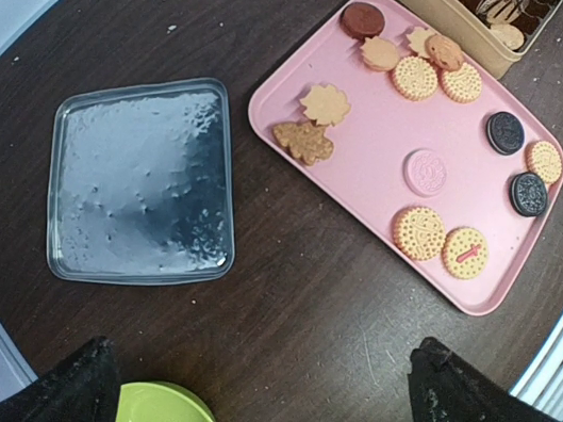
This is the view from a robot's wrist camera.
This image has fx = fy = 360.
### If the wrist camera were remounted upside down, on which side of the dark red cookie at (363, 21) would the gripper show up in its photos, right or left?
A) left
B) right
B

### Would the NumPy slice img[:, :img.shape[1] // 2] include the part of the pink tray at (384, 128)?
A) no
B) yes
A

